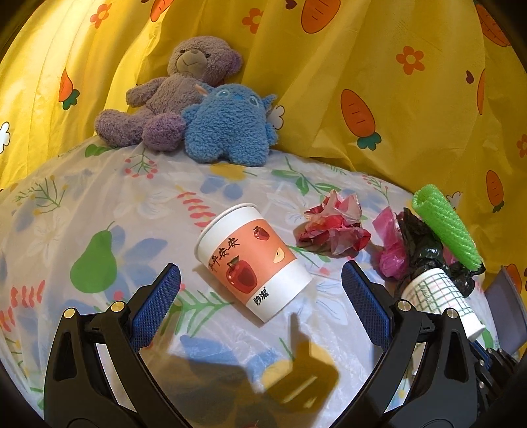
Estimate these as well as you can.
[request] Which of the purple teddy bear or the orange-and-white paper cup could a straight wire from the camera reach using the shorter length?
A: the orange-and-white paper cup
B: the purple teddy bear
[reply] A: the orange-and-white paper cup
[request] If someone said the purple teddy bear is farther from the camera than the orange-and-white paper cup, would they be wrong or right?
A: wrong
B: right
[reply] B: right
